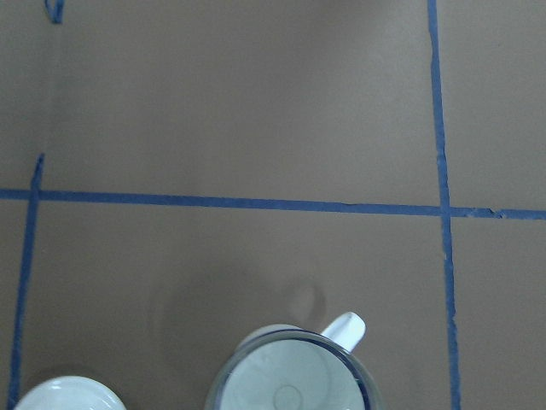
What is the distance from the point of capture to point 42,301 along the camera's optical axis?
0.363 meters

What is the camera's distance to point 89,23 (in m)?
0.411

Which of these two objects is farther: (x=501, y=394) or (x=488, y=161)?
(x=488, y=161)

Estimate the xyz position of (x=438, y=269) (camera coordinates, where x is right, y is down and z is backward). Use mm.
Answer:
(162, 61, -387)

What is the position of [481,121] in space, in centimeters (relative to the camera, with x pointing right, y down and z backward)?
(21.9, -8.9, -41.5)

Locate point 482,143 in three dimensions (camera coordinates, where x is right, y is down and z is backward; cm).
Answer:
(21.7, -6.5, -41.1)

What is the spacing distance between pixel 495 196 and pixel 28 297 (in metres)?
0.462

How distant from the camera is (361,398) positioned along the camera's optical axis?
0.276 m

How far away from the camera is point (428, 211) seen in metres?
0.396

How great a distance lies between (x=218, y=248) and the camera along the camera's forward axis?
0.379 meters

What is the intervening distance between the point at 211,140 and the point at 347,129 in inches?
5.48

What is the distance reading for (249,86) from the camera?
40.8 centimetres

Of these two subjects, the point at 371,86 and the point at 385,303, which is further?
the point at 371,86

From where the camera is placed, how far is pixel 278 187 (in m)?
0.392

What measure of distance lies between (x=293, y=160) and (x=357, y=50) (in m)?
0.139

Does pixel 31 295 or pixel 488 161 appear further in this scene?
pixel 488 161

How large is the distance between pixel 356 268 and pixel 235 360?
0.521ft

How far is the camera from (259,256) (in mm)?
380

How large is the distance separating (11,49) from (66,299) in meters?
0.261

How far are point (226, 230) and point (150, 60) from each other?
19.3cm

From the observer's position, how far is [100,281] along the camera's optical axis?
0.369m
